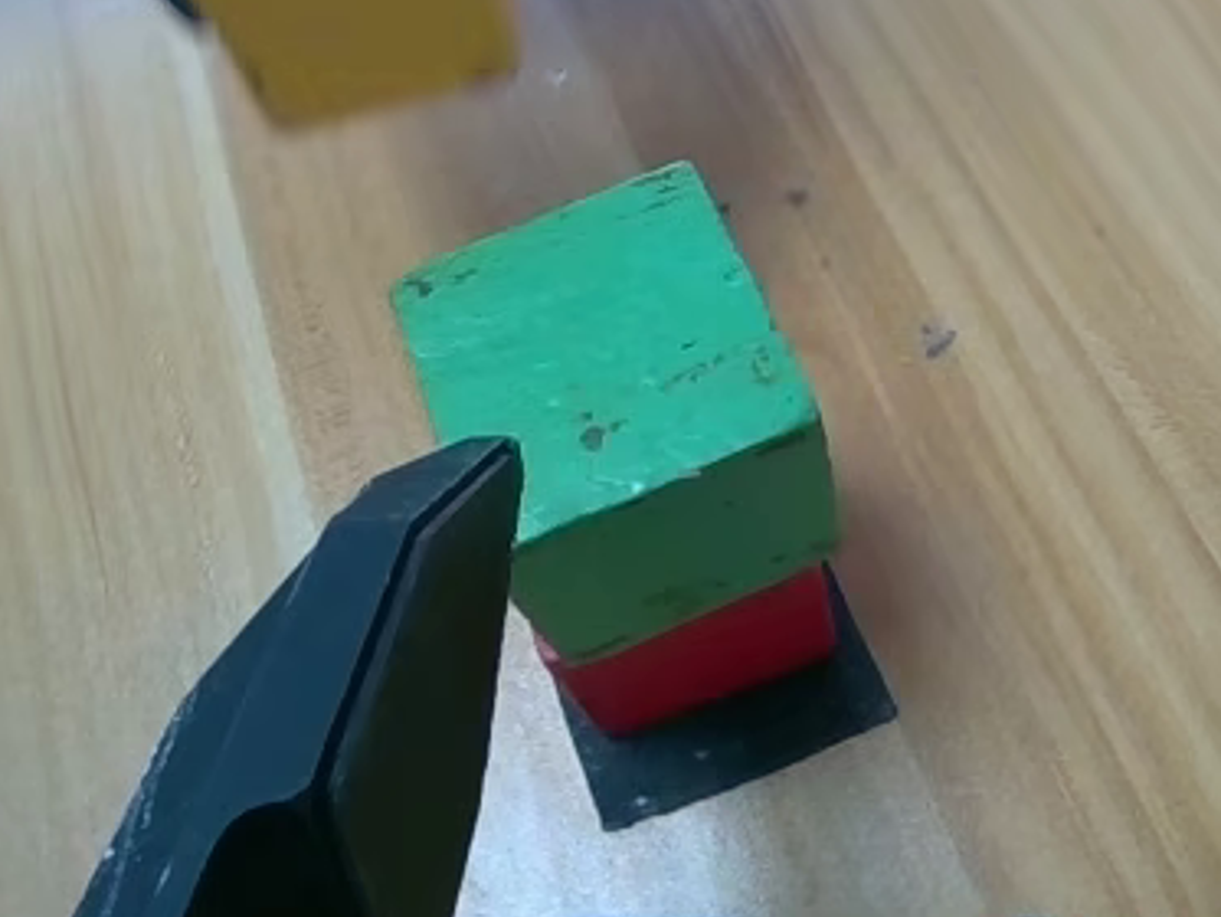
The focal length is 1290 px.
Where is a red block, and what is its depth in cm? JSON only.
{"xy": [764, 633], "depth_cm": 19.8}
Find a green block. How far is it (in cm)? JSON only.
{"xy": [607, 335], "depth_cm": 15.7}
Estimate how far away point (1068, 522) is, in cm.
21.9
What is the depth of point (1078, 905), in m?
0.190
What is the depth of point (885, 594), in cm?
21.7
